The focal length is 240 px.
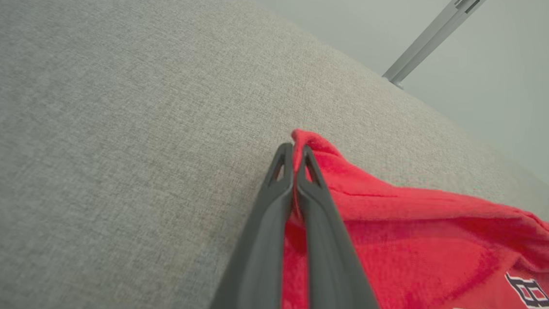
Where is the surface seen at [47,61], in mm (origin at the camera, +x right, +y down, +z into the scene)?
(-135, -55, 137)

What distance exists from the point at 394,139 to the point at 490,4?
0.525 m

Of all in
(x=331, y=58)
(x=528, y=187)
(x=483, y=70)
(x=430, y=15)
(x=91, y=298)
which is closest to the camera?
(x=91, y=298)

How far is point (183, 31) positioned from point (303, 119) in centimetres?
12.5

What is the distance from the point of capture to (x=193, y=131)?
14.8 cm

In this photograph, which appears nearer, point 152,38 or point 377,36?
point 152,38

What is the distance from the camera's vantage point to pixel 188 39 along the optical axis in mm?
191

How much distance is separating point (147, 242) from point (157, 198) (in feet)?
0.070

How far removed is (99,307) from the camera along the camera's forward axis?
0.318ft

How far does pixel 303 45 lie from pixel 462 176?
9.12 inches

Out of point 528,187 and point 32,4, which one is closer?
point 32,4

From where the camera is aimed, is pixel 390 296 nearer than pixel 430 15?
Yes

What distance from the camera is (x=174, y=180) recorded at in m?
0.130

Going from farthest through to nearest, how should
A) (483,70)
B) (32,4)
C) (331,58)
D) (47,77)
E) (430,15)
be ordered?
(483,70)
(430,15)
(331,58)
(32,4)
(47,77)

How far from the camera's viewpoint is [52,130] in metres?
0.120

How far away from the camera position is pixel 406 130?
25.2cm

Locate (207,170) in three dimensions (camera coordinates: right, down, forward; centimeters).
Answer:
(-3.8, 0.9, 13.9)

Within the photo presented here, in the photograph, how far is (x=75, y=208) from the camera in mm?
108

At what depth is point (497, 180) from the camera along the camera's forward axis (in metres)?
0.284

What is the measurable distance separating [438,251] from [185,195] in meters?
0.166

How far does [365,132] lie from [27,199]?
226 mm

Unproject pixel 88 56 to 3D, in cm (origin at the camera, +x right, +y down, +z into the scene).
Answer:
(-11.8, -6.2, 14.9)

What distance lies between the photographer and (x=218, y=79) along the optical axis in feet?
0.590
